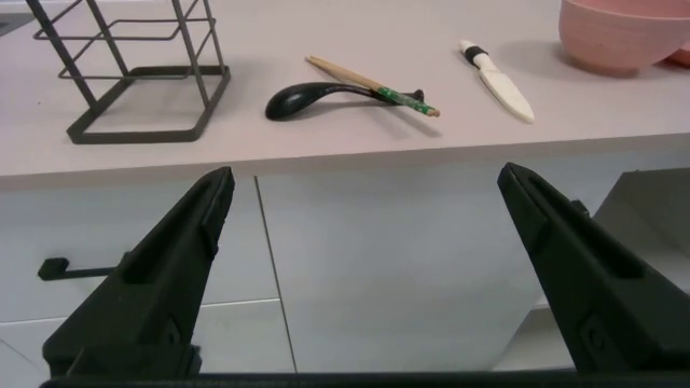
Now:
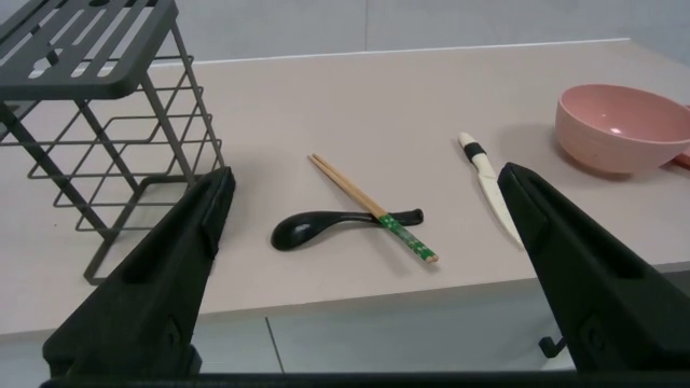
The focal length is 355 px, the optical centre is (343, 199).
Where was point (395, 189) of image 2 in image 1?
[394, 81]
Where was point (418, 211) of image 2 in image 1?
[419, 92]
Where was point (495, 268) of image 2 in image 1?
[497, 135]
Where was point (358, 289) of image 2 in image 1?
[355, 147]
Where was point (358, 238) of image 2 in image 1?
[356, 114]
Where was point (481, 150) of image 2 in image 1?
[482, 51]
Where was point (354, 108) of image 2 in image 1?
[353, 28]
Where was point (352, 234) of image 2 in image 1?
[349, 111]
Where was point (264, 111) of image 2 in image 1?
[261, 29]
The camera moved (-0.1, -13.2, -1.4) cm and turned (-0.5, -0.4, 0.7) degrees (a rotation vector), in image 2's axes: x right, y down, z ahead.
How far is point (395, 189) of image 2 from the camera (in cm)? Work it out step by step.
In image 1: (394, 81)
Lens distortion: small
Without the rotation = (394, 81) rotated by (0.5, 0.4, -0.7) degrees = (395, 77)
Disparity in y = 77 - 189 = -112 px
Pixels from centre = 77 - 199 = -122 px
Depth = (focal length × move down - pixels from centre × move ahead) / disparity = (355 × (-13.2) - (-122) × (-1.4)) / (-112) = (-4686 - 170.8) / (-112) = -4856.8 / (-112) = 43.4 cm
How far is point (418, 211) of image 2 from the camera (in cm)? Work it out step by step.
In image 1: (419, 92)
Lens distortion: small
Without the rotation = (419, 92) rotated by (0.5, 0.4, -0.7) degrees = (420, 88)
Disparity in y = 88 - 211 = -123 px
Pixels from centre = 88 - 199 = -111 px
Depth = (focal length × move down - pixels from centre × move ahead) / disparity = (355 × (-13.2) - (-111) × (-1.4)) / (-123) = (-4686 - 155.4) / (-123) = -4841.4 / (-123) = 39.4 cm
